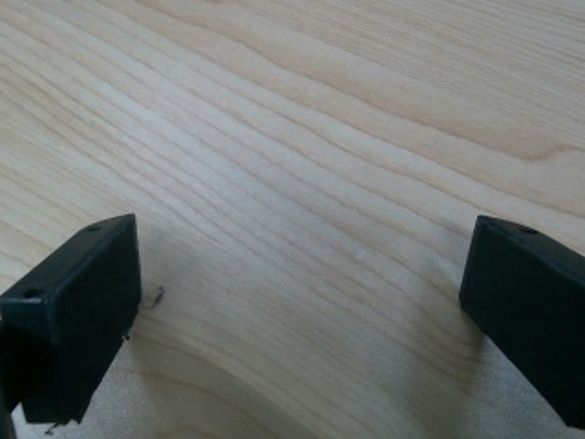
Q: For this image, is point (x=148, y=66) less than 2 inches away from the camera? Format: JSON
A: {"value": false}
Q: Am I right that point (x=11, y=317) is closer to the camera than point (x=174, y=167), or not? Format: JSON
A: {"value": true}
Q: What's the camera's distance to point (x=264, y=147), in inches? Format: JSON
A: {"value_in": 4.9}
